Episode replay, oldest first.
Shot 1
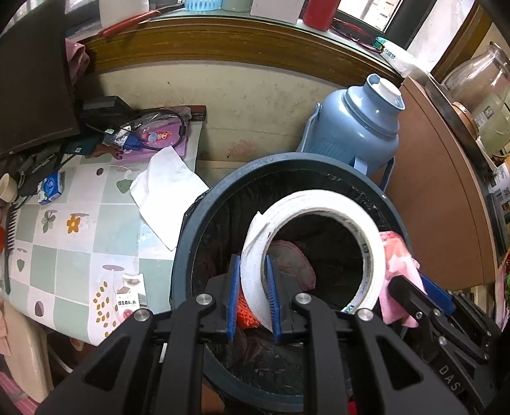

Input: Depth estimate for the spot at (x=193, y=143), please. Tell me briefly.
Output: About 0.393 m from the camera.
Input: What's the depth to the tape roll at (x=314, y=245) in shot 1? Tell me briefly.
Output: Roughly 0.353 m from the viewpoint.
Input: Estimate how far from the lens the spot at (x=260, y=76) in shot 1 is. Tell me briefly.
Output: Around 0.350 m.
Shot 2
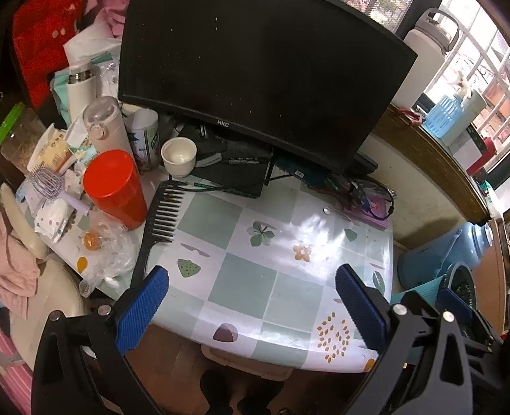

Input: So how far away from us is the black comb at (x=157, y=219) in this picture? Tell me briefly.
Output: Depth: 0.354 m.
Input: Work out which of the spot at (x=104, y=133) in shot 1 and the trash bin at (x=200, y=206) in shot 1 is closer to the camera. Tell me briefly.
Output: Closer: the trash bin at (x=200, y=206) in shot 1
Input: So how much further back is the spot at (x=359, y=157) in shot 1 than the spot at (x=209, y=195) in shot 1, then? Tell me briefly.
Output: My estimate is 0.089 m.
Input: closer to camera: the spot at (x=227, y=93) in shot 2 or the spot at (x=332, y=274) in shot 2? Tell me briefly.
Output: The spot at (x=227, y=93) in shot 2 sits closer.
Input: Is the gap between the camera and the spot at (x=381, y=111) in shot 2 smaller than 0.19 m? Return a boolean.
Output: false
